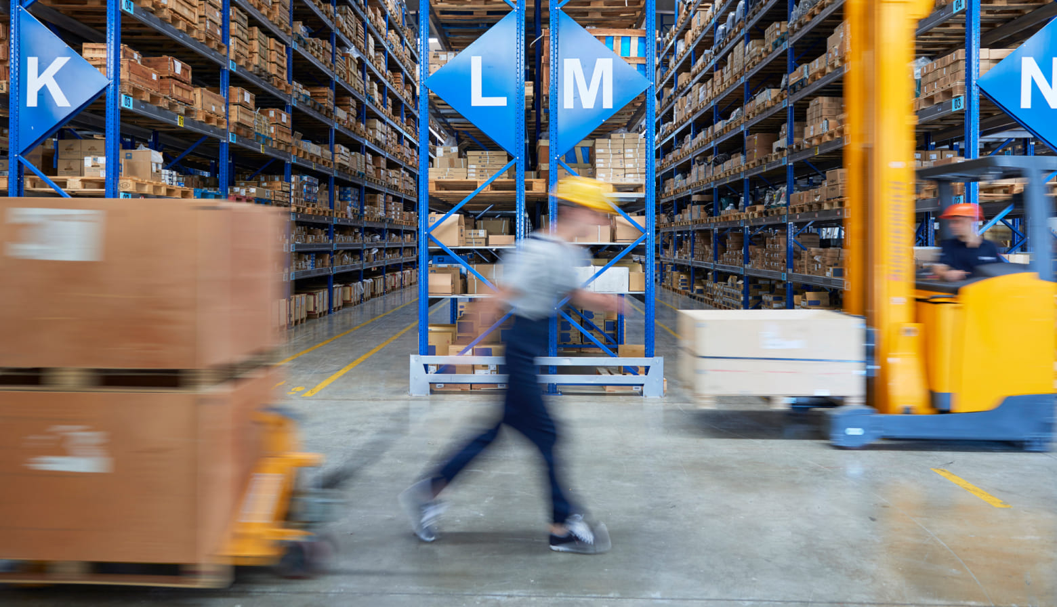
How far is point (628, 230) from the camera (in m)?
6.98
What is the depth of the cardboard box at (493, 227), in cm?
779.7
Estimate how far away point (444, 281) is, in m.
6.91
